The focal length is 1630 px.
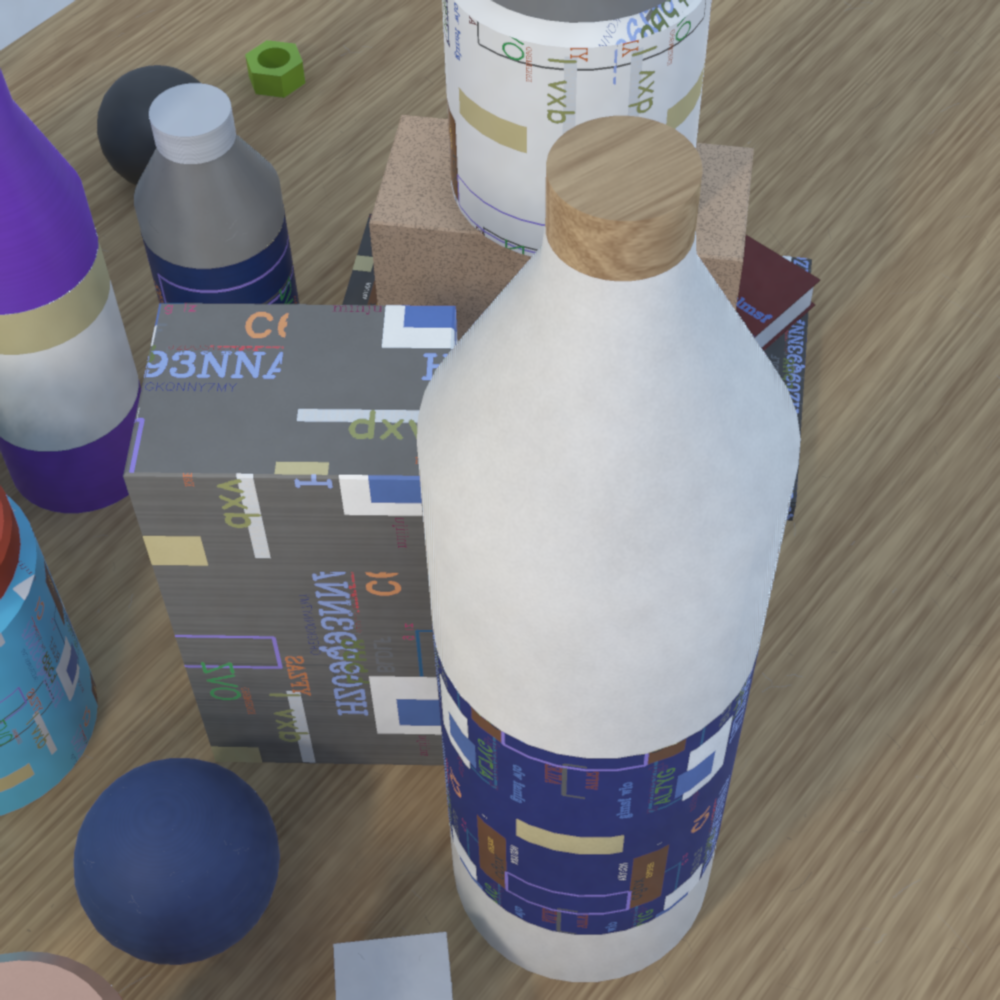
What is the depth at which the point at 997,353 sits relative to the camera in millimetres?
697

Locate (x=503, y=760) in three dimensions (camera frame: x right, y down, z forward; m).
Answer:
(0.001, 0.068, 0.427)

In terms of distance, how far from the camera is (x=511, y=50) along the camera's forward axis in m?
0.514

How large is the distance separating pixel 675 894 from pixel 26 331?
29.2cm

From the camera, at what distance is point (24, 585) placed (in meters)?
0.510

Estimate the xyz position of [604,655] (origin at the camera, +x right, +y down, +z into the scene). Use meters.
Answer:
(0.024, 0.035, 0.370)

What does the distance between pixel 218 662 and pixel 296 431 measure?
4.19 inches

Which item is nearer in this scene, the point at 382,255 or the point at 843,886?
the point at 843,886

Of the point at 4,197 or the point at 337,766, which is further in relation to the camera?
the point at 337,766

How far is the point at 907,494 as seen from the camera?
652mm

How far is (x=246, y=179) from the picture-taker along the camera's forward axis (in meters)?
0.613

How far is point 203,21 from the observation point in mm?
842

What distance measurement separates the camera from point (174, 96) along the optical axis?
1.975ft

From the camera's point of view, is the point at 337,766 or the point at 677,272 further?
the point at 337,766

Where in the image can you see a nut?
[275, 68]

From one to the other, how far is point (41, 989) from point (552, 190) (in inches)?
9.57

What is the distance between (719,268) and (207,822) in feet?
0.877

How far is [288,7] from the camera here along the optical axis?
0.848 meters
